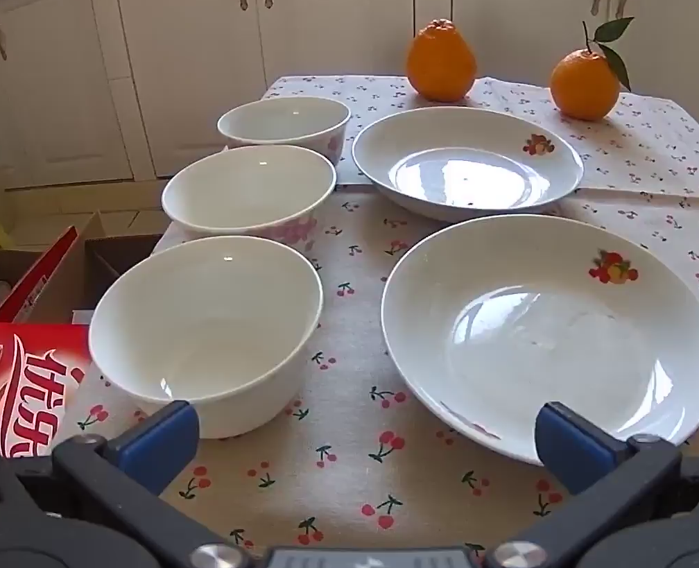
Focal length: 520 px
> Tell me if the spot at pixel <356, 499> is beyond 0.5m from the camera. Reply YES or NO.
NO
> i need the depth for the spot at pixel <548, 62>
That's 1.114m.
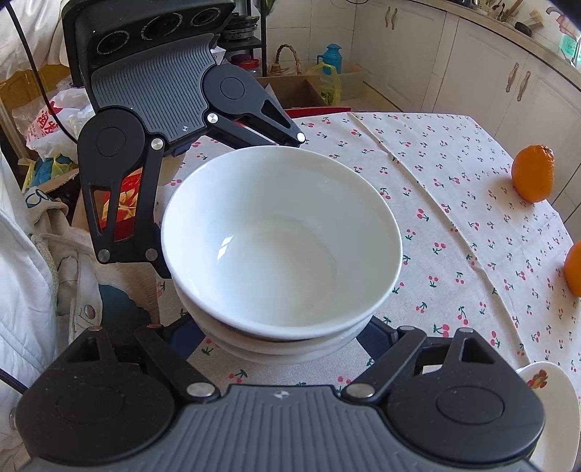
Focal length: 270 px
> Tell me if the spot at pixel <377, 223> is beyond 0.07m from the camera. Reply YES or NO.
YES
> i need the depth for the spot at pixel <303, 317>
That's 0.125m.
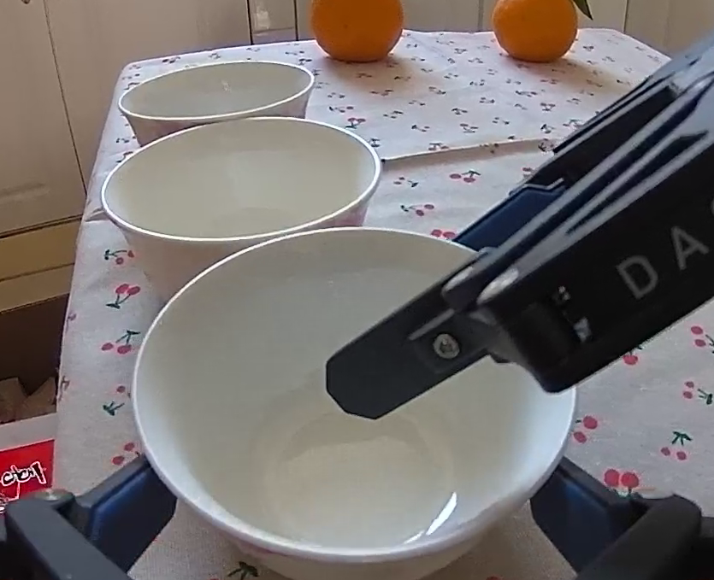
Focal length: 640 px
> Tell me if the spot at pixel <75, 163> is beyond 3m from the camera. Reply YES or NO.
NO
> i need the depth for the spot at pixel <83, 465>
That's 0.198m.
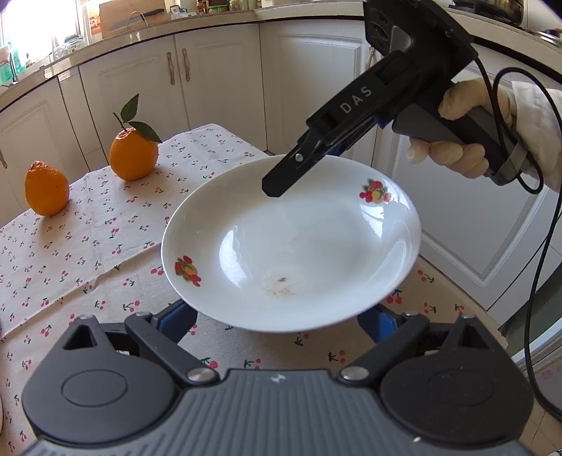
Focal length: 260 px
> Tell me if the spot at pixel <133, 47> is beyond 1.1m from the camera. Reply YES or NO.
NO
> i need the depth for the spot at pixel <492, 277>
That's 0.565m.
